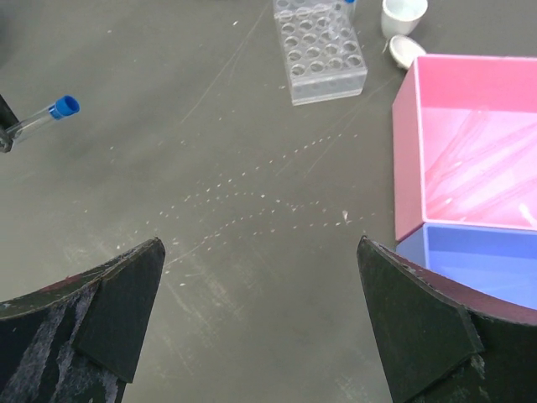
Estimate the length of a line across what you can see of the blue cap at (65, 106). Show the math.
True size: about 1.9 cm
Opposite edges: (52, 114), (76, 101)
Size in pixels = sqrt((76 - 52)^2 + (114 - 101)^2) = 27 px
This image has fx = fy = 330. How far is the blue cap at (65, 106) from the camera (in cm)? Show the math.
Distance from the camera = focal length * true size / size in pixels = 330 * 1.9 / 27 = 23.2 cm
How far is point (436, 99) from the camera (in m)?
0.324
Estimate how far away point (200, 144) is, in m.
0.347
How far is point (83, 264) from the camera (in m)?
0.314
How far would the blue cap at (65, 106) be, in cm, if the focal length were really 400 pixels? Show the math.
Distance from the camera = focal length * true size / size in pixels = 400 * 1.9 / 27 = 28.1 cm
